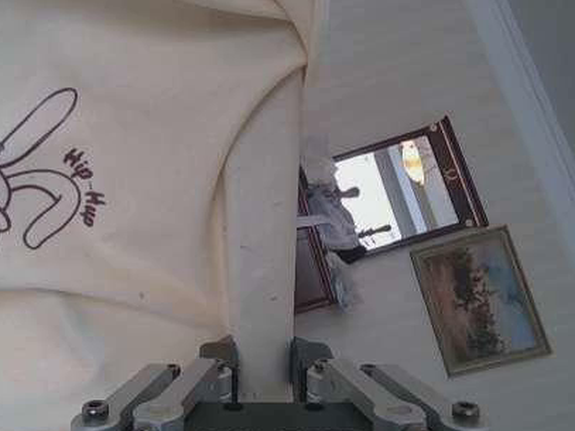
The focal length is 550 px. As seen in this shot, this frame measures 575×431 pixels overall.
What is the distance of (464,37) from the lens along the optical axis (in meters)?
3.87

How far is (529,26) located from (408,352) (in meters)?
2.17

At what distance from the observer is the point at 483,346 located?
11.404 feet

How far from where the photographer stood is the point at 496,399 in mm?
3422

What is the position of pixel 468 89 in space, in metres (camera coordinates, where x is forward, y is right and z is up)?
(3.796, 1.186, 0.832)

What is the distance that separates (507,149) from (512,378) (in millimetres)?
1431

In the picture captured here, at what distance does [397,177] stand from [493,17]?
4.217ft

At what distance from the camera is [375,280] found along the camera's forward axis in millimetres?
3628

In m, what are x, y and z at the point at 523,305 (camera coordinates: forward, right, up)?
(3.495, 1.428, -0.553)

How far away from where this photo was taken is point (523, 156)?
12.060 feet

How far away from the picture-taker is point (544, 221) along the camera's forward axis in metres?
3.59

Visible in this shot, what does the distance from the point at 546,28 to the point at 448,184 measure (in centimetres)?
105.0

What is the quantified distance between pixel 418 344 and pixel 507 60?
6.415 ft

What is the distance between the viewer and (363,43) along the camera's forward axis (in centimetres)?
393.8

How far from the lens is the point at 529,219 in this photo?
359.7cm

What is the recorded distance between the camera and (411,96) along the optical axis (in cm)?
382.8

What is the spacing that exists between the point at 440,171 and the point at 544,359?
1296mm

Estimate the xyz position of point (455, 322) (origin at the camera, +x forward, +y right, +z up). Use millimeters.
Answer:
(3520, 1033, -667)
